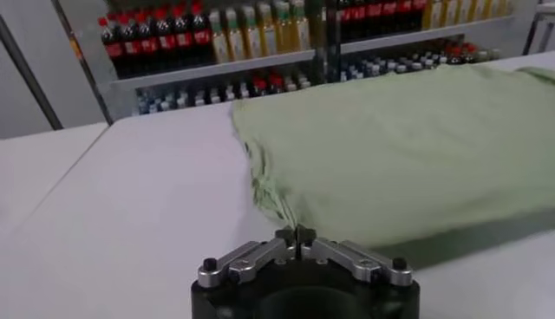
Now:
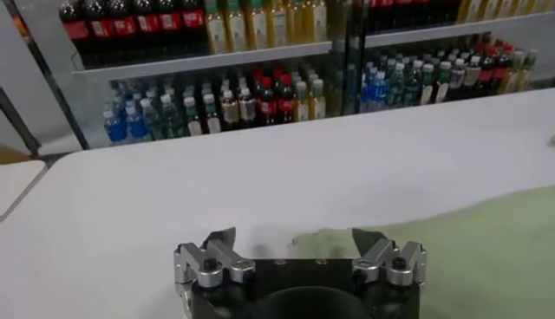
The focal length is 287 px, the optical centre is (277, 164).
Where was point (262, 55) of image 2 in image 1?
[258, 63]
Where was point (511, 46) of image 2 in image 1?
[474, 47]
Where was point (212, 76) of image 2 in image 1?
[219, 83]
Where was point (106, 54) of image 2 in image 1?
[135, 67]
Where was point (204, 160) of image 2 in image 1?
[203, 117]
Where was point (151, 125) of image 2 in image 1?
hidden
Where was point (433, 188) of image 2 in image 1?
[332, 121]
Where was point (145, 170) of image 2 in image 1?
[168, 123]
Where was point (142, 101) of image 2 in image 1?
[162, 104]
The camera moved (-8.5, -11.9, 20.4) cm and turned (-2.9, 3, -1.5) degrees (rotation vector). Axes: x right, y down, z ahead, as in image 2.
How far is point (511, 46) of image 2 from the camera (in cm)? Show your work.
In image 1: (474, 47)
Lens distortion: small
Without the rotation = (474, 47) rotated by (2.9, -3, 1.5) degrees = (460, 39)
Parallax in x = 460 - 511 = -51 px
Pixels from centre = 460 - 277 = 183 px
Depth = (focal length * move right - pixels from centre * move ahead) / parallax = (287 * (-8.5) - 183 * 20.4) / (-51) = (-2439.5 - 3733.2) / (-51) = -6172.7 / (-51) = 121.0 cm
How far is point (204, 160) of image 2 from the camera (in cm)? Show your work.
In image 1: (203, 117)
Lens distortion: small
Without the rotation = (203, 117) rotated by (2.9, -3, 1.5) degrees = (187, 99)
Parallax in y = 99 - 160 = -61 px
Pixels from centre = 99 - 164 = -65 px
Depth = (focal length * move down - pixels from centre * move ahead) / parallax = (287 * (-11.9) - (-65) * 20.4) / (-61) = (-3415.3 - (-1326)) / (-61) = -2089.3 / (-61) = 34.3 cm
